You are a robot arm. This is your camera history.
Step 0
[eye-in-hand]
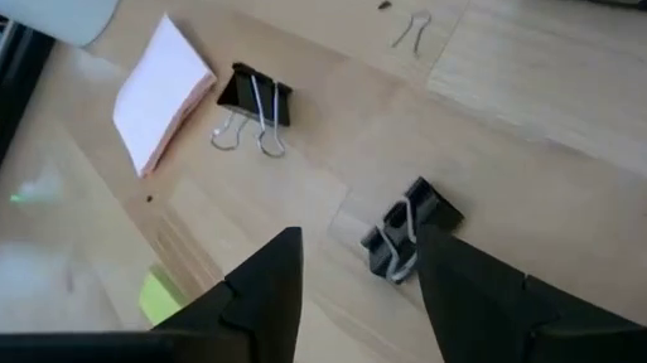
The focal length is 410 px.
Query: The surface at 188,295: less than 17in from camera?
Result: yes
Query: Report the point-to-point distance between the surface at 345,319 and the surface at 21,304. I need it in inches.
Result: about 11.6in
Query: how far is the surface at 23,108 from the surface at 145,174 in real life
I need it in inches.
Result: about 9.4in
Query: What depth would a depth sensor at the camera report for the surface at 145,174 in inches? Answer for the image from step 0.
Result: about 9.3in
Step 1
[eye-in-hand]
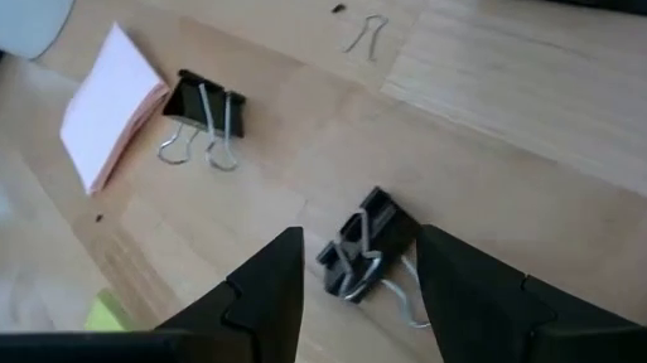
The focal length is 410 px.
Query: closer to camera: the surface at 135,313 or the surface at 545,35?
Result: the surface at 545,35
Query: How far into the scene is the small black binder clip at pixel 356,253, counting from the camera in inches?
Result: about 5.0in
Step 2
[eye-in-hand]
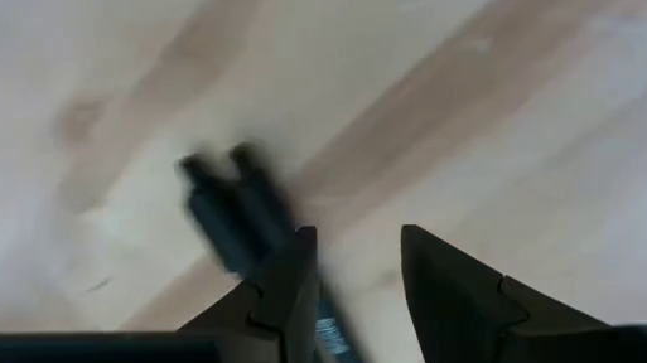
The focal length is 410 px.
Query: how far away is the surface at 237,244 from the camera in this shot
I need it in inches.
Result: about 4.7in
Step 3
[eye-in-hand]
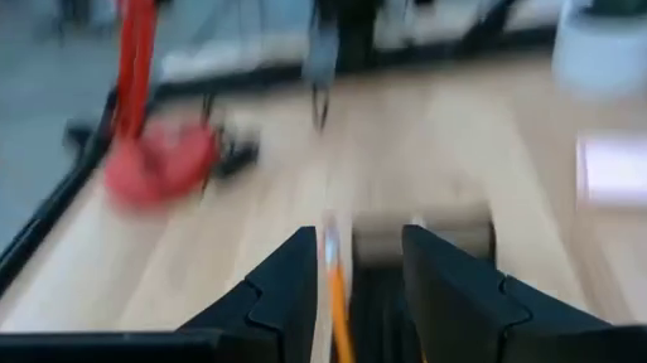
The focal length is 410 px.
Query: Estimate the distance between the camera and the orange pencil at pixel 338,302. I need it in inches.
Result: about 12.0in
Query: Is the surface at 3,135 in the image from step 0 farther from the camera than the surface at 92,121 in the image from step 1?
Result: yes
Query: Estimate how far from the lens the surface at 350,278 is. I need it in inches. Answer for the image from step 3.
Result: about 13.2in
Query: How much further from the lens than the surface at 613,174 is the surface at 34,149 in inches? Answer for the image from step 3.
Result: about 81.5in
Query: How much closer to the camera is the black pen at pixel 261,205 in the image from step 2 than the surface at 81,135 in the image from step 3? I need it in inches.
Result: 18.2in
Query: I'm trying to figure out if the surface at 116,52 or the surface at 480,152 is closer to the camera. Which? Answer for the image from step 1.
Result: the surface at 480,152
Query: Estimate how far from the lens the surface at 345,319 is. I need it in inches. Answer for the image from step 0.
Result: about 5.9in
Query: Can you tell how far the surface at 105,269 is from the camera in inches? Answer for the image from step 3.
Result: about 15.9in
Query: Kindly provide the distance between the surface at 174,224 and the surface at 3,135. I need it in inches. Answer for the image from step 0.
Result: about 11.5in
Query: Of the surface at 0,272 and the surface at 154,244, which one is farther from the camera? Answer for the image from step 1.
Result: the surface at 0,272
